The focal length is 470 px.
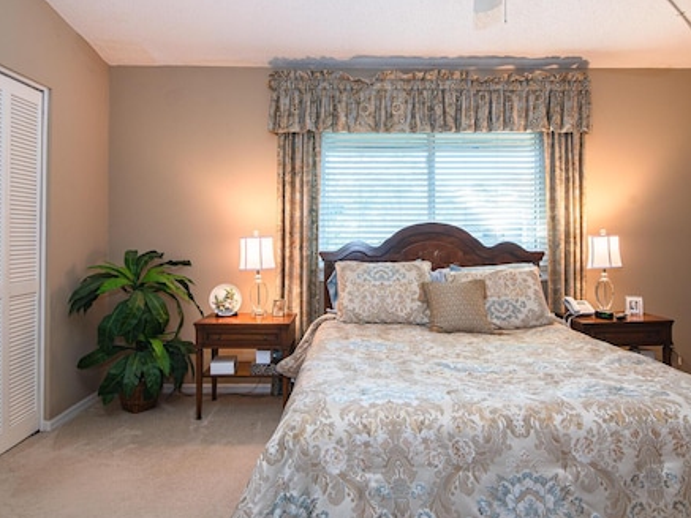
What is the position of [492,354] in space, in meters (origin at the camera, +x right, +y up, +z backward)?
(0.75, -0.48, -2.39)

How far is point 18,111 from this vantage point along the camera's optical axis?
9.54 ft

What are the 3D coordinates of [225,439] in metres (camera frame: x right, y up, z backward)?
(-0.75, -1.13, -3.07)

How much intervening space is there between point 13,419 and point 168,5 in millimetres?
2719

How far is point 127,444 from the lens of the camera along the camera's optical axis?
3.01 meters

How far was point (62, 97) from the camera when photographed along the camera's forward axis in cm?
329

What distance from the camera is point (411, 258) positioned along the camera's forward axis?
12.3ft

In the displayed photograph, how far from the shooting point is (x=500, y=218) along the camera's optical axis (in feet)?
12.8

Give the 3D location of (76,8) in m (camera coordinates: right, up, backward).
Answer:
(-1.76, 1.65, -3.09)

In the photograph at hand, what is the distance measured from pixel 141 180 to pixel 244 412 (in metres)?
2.05

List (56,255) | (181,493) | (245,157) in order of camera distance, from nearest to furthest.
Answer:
(181,493)
(56,255)
(245,157)

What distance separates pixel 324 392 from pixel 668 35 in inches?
139

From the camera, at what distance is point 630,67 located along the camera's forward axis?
12.5ft

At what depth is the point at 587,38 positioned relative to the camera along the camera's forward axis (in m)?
3.35

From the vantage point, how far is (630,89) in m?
3.82

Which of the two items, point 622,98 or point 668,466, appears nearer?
point 668,466

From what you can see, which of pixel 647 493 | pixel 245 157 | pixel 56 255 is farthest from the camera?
pixel 245 157

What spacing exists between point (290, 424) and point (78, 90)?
311cm

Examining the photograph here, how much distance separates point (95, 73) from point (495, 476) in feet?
12.8

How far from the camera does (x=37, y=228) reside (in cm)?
314

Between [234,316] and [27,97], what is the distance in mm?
1957

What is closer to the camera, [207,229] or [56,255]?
[56,255]

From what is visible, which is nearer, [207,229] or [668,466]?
[668,466]
